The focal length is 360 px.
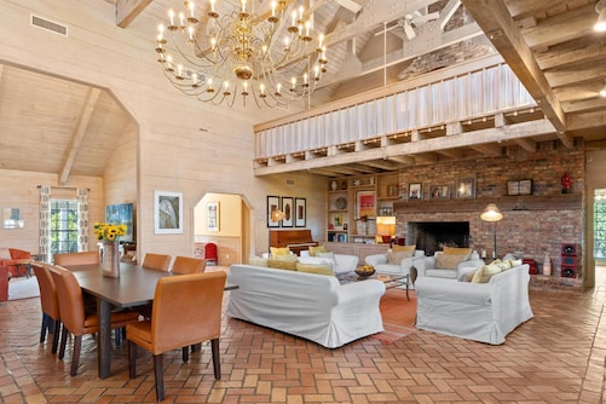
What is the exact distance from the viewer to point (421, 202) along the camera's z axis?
27.5 ft

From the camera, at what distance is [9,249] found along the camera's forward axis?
8.00 meters

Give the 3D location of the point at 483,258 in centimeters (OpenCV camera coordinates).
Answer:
(358, 114, 736)

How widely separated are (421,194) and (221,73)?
541cm

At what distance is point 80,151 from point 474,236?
968 centimetres

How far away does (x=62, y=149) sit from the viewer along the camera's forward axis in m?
8.73

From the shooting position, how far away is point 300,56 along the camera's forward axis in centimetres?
626

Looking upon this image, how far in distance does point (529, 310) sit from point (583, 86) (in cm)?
270

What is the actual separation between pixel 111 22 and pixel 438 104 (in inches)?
232

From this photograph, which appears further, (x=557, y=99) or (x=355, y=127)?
(x=355, y=127)

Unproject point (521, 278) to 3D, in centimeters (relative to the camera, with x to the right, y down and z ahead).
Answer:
(266, 95, 452)

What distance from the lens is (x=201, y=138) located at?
7813mm

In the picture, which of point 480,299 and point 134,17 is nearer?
point 480,299

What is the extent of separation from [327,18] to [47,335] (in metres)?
8.92

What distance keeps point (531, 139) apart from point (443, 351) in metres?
4.81

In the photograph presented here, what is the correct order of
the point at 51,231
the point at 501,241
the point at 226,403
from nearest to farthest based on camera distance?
the point at 226,403, the point at 501,241, the point at 51,231

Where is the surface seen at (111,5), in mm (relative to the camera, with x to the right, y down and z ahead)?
(-3461, -3533, 6504)

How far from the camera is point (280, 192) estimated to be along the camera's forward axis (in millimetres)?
9552

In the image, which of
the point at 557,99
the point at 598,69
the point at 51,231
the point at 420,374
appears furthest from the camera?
the point at 51,231

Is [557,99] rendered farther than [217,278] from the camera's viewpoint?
Yes

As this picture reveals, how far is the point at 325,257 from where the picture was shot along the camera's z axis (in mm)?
7319

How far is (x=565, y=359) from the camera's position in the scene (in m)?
3.32

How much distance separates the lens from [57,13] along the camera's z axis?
19.0 ft
